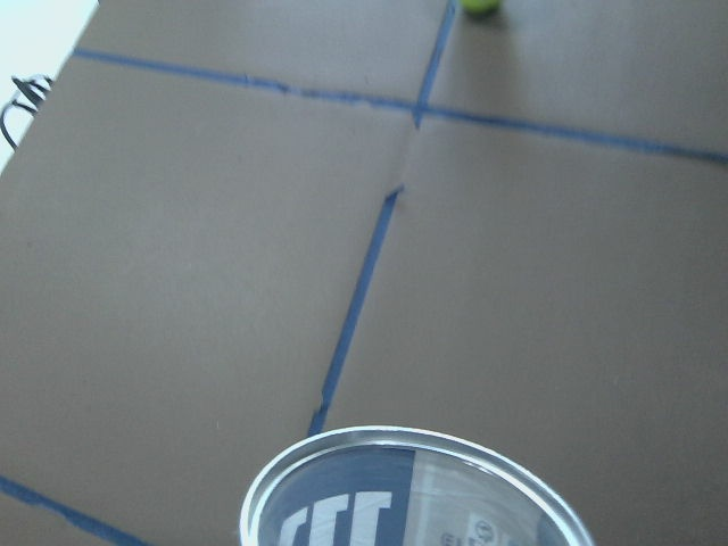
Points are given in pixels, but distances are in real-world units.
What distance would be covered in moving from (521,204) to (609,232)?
6.9cm

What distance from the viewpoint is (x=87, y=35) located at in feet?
1.938

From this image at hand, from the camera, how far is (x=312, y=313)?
1.389ft

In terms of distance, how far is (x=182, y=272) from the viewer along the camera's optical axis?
0.458m

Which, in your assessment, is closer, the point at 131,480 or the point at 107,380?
the point at 131,480

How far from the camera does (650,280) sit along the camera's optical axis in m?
0.385

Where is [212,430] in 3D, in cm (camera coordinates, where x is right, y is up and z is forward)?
(-11.6, -11.7, 40.2)

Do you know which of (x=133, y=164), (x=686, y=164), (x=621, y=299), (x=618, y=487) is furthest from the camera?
(x=133, y=164)

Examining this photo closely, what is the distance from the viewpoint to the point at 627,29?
0.466 m

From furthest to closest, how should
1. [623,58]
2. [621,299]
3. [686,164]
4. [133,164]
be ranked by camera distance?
1. [133,164]
2. [623,58]
3. [686,164]
4. [621,299]

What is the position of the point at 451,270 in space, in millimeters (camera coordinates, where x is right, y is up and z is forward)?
(68, 5, 416)

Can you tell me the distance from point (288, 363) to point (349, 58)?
0.299m

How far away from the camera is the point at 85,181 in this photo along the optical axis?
1.689 feet

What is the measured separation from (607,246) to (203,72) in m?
0.419

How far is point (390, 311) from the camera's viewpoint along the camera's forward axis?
412 millimetres

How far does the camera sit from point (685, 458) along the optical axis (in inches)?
13.39

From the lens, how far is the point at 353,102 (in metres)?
0.492

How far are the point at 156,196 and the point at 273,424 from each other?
0.804 ft

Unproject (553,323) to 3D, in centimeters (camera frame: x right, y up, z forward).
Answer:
(13.8, -3.5, 38.7)

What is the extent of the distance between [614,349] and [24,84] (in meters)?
0.674

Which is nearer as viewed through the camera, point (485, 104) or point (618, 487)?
point (618, 487)

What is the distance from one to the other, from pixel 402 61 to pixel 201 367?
1.082ft

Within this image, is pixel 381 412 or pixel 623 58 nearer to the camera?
pixel 381 412
